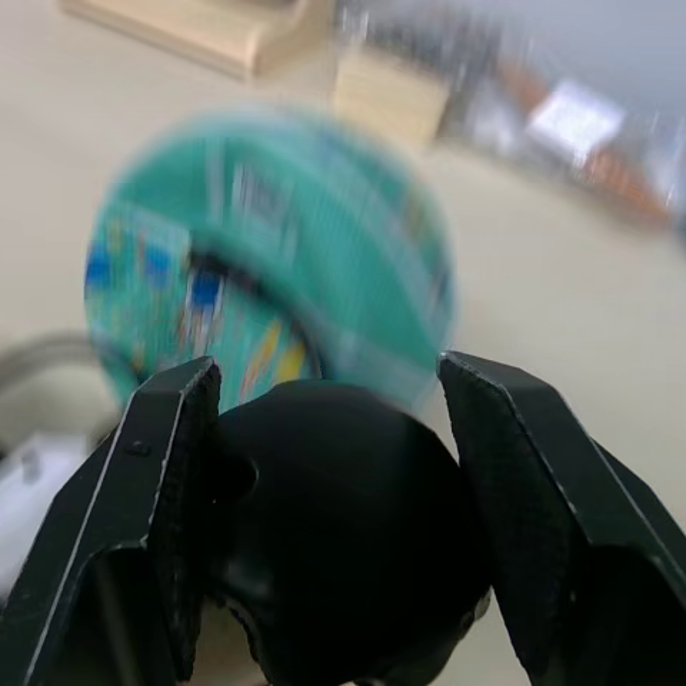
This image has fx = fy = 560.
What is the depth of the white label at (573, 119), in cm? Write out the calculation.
Real size ≈ 6.6 cm
Endpoints: (542, 103), (610, 139)
Apparent size = sqrt((610 - 542)^2 + (139 - 103)^2) = 77 px
Distance = focal length * real size / apparent size = 560 * 6.6 / 77 = 48.0 cm
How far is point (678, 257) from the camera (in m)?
0.45
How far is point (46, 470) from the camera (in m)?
0.18
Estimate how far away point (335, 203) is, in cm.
20.1
